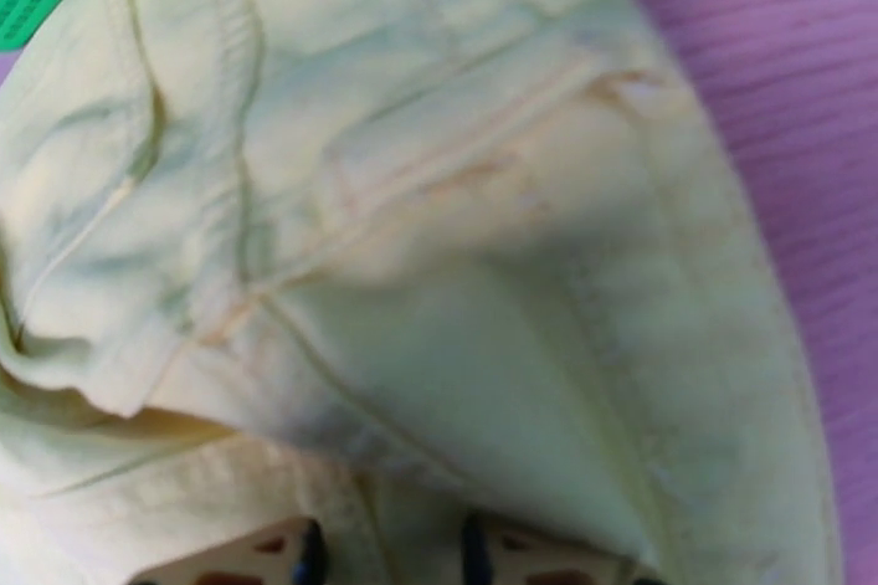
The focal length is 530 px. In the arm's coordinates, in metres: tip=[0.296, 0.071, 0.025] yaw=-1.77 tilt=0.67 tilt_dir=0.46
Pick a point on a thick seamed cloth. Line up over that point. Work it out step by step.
Thick seamed cloth: at (405, 198)
Going straight down, the gripper lands at: (424, 523)
Error right in the image ≈ 0.000 m
Error up in the image ≈ 0.063 m
Image right, in the arm's axes = (cos(yaw), sin(yaw)) = (cos(-1.77), sin(-1.77)) = (-0.198, -0.980)
Image up, in the arm's axes = (-sin(yaw), cos(yaw)) = (0.980, -0.198)
Move = error right × image right + error up × image up = 0.000 × (-0.198, -0.980) + 0.063 × (0.980, -0.198) = (0.062, -0.012) m
New position = tip + move = (0.296, 0.071) + (0.062, -0.012) = (0.358, 0.059) m
Distance to move = √(0.062² + (-0.012)²) = 0.063 m
Lined up already (within 0.02 m)? 0.063 ≥ 0.02, so no
